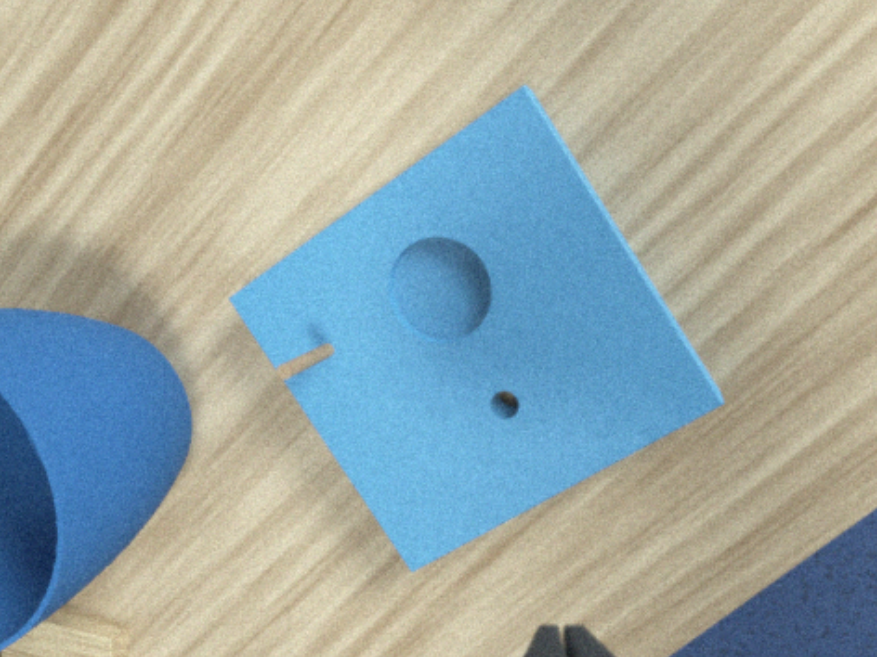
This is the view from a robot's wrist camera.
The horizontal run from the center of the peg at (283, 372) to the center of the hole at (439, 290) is 42 mm.
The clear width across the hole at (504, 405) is 9 mm.
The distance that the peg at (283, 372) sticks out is 29 mm.
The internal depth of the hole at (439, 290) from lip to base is 5 mm.
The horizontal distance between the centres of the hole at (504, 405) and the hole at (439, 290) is 40 mm.
